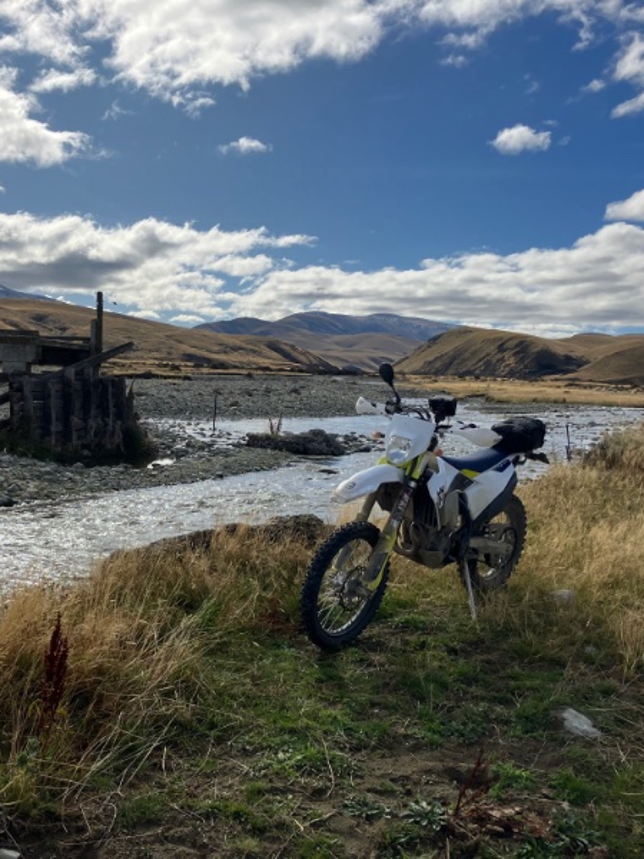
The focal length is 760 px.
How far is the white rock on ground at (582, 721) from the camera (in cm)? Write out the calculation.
Edges: (558, 712), (600, 738)
Real size ≈ 28.7 cm
Size in the image = √((600 − 558)² + (738 − 712)²) = 49 px
Distance from the camera = focal length × real size / size in the image = 760 × 28.7 / 49 = 445.1 cm
